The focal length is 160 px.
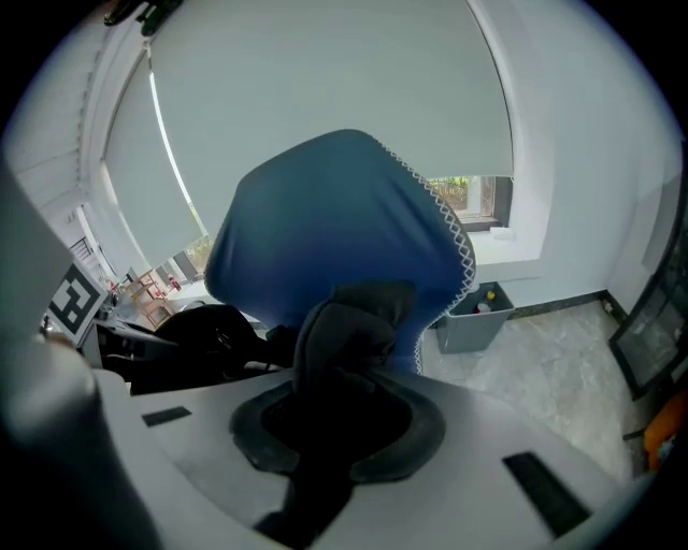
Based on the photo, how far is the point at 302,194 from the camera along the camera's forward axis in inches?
7.99

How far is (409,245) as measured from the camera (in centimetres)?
16.6

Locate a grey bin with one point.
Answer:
[474, 318]

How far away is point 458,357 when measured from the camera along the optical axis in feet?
1.853

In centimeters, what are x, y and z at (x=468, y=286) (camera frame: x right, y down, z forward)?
(11.9, 0.7, 13.4)

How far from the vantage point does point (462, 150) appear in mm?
421

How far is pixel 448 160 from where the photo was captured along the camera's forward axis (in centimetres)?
45.6

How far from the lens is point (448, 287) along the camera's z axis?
15.0 cm

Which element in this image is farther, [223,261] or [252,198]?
[223,261]

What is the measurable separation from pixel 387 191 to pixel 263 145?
701mm

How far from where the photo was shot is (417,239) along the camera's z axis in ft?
0.515

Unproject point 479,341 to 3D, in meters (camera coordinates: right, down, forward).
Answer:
(0.531, 0.244, 0.503)

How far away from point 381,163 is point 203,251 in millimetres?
1673

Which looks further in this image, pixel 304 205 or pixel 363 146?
pixel 304 205

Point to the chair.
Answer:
[323,215]

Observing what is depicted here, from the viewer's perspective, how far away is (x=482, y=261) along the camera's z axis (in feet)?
1.570

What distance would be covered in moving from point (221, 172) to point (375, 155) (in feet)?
2.872

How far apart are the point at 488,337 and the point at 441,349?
0.201m
